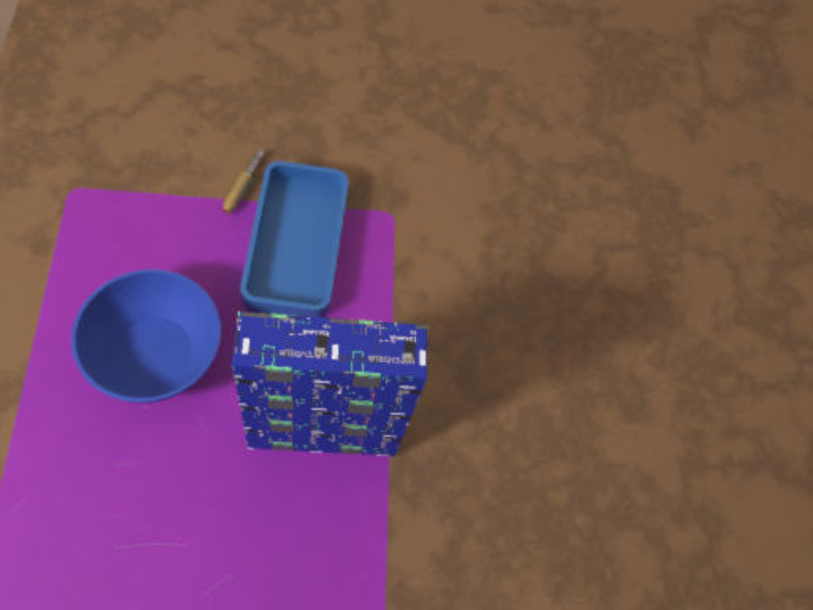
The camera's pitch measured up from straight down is 26°.
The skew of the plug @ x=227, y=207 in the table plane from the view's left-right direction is 69°.
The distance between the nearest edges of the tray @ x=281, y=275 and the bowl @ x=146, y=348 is 0.029m.
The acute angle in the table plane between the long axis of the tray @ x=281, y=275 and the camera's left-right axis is 84°.
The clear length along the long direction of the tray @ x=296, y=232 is 0.129m.
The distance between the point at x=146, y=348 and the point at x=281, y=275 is 0.124m.
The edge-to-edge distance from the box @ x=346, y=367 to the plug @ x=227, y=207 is 0.174m.
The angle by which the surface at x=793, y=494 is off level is 0°.
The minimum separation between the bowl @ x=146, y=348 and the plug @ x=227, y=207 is 0.088m.
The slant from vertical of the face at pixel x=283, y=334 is 90°.
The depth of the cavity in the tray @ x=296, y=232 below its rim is 0.017m.
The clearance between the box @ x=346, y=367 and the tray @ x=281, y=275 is 0.077m.
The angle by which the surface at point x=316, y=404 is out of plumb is 0°.
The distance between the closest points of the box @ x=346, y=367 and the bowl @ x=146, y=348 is 0.036m.
